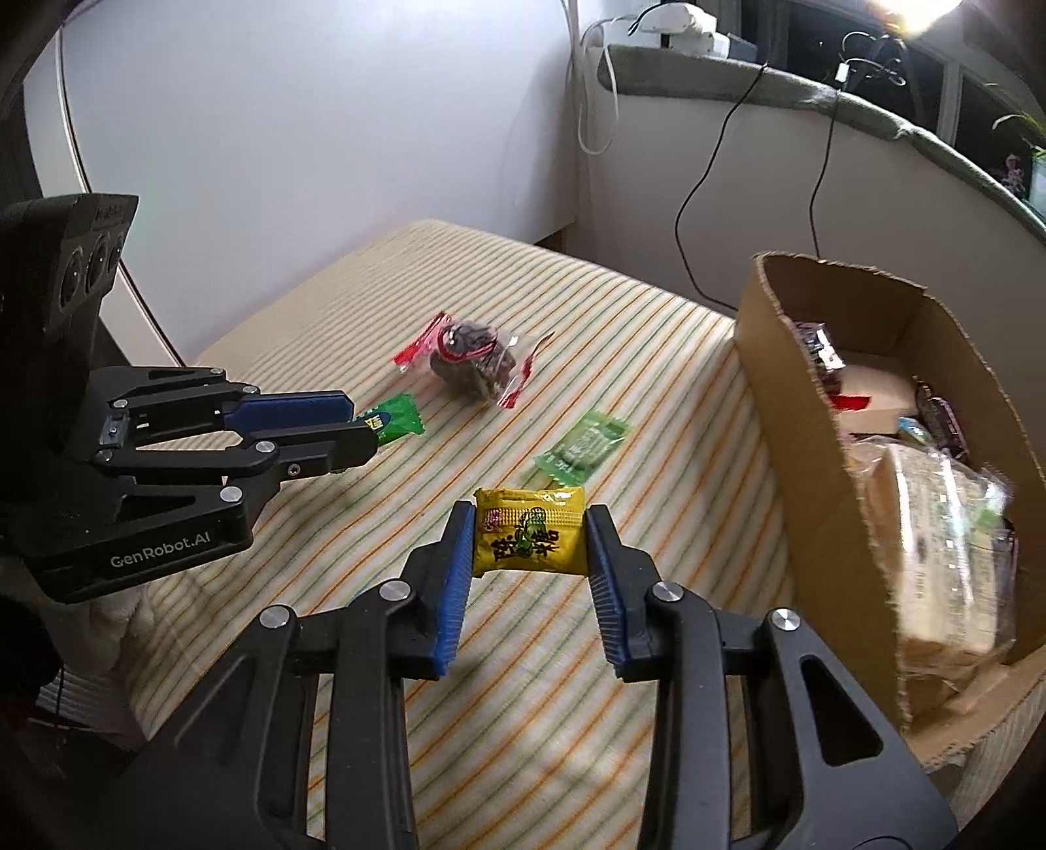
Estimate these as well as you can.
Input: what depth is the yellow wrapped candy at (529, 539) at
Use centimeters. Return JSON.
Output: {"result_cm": 10.5}
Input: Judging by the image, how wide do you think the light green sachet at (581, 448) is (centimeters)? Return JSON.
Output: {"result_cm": 2.2}
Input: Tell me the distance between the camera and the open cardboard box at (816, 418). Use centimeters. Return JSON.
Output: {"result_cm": 12.3}
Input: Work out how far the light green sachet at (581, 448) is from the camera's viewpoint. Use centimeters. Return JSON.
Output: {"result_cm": 18.4}
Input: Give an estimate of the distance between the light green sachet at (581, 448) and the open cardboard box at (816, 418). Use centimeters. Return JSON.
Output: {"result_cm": 10.5}
